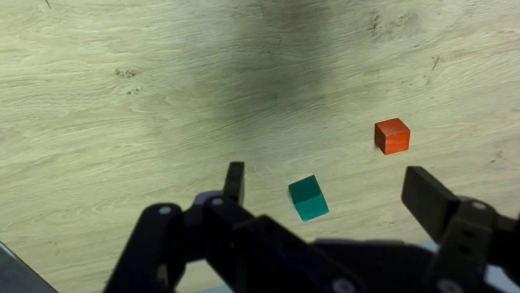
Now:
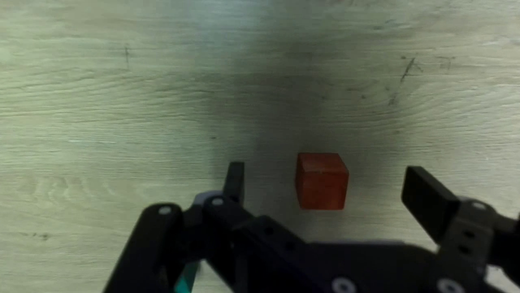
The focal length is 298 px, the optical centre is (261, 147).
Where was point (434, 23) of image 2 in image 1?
[449, 35]
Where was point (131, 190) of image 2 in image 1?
[280, 167]
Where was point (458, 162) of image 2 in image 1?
[471, 104]
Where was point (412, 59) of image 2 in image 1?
[438, 57]
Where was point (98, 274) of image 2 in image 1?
hidden
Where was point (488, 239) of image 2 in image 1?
on the gripper
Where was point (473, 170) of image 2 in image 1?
[481, 106]
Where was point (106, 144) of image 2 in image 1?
[266, 146]
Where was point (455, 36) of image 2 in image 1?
[463, 38]
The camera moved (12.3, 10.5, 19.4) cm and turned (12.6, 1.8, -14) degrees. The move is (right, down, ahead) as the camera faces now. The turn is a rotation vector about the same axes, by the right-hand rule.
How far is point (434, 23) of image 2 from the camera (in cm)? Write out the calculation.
In image 1: (449, 35)
Lens distortion: small
Corrected for the turn = (449, 35) rotated by (-12.6, -1.8, 14) degrees = (442, 150)
Shift in y = 150 - 23 = 127 px
Pixels from centre = 150 - 147 = 3 px
Depth = (focal length * move down - pixels from centre * move ahead) / shift = (298 * 10.5 - 3 * 19.4) / 127 = (3129 - 58.2) / 127 = 3070.8 / 127 = 24.2 cm
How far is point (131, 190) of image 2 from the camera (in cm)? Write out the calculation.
In image 1: (280, 167)
Lens distortion: small
Corrected for the turn = (280, 167) rotated by (-12.6, -1.8, 14) degrees = (257, 237)
Shift in x = 257 - 131 = 126 px
Pixels from centre = 257 - 261 = -4 px
Depth = (focal length * move right - pixels from centre * move ahead) / shift = (298 * 12.3 - (-4) * 19.4) / 126 = (3665.4 - (-77.6)) / 126 = 3743 / 126 = 29.7 cm
